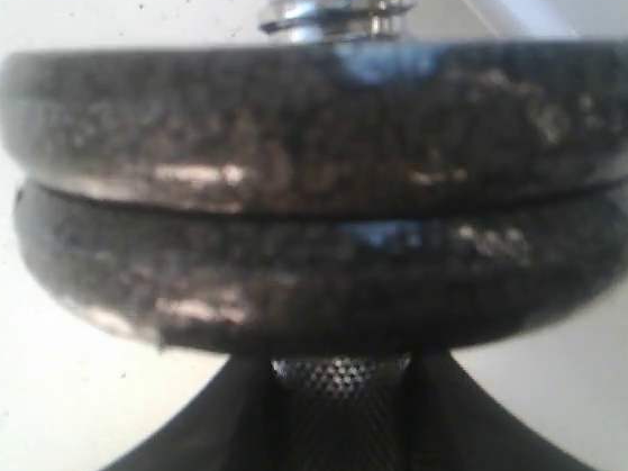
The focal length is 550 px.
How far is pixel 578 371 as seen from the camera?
178 mm

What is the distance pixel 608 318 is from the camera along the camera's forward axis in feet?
0.578

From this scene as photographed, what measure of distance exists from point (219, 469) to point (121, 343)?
11.3 centimetres

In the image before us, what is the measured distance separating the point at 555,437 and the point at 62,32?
19.5cm

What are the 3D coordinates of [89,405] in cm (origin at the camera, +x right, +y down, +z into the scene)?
(-6.7, 5.1, 17.2)

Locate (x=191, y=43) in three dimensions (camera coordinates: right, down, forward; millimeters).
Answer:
(-35, -55, 159)

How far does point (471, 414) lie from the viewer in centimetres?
7.7

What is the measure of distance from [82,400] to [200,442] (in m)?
0.116

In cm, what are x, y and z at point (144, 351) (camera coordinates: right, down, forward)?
(-5.1, 3.5, 17.0)

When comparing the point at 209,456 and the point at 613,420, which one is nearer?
the point at 209,456

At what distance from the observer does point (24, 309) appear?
0.168m

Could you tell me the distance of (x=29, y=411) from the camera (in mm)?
172

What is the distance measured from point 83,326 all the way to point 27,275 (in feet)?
0.072

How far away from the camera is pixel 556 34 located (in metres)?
0.162

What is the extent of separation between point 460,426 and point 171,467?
0.120 feet

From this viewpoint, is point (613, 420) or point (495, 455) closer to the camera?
point (495, 455)

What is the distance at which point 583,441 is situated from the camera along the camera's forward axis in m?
0.181

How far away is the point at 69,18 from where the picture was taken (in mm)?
160

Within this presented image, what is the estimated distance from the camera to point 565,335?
176mm

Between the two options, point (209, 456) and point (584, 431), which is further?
point (584, 431)

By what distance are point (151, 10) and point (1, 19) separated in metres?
0.043
